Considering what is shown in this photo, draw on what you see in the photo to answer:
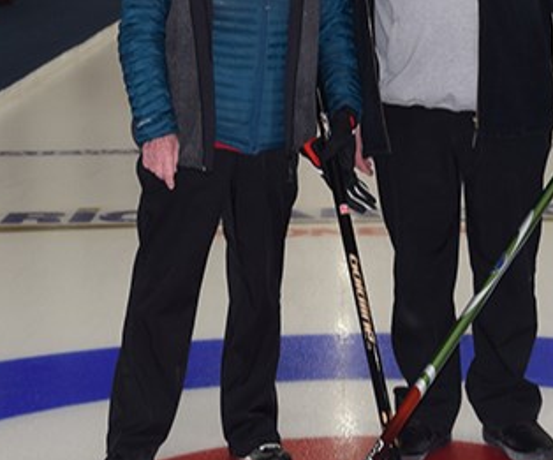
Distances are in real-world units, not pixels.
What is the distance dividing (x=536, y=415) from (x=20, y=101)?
7.70 m

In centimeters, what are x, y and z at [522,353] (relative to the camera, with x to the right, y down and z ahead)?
(53, 27, 400)

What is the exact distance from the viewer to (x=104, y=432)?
423 cm

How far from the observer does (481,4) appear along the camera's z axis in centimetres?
383

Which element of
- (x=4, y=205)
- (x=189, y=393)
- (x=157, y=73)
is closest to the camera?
(x=157, y=73)

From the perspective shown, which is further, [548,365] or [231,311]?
[548,365]

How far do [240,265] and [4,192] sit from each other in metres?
4.11

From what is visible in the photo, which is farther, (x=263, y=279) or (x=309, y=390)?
(x=309, y=390)

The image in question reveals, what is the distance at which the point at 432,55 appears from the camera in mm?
3884

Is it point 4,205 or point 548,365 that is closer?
point 548,365

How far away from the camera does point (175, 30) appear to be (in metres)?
3.71

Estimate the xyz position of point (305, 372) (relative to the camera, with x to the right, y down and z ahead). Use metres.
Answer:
(0.08, 0.37, 4.76)

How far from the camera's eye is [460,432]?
4.17 metres

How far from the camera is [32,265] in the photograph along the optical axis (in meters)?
6.31

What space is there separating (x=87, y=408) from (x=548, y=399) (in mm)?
1106

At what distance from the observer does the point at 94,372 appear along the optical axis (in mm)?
4819

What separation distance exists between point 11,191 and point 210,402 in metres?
3.61

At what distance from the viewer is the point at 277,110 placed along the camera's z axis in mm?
3780

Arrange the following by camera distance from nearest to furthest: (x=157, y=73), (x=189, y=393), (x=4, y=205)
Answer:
1. (x=157, y=73)
2. (x=189, y=393)
3. (x=4, y=205)

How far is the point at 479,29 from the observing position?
3848mm

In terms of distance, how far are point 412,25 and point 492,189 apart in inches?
15.4

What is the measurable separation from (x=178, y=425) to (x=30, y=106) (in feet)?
22.7

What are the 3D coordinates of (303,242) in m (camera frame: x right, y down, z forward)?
(0.10, 0.04, 6.55)
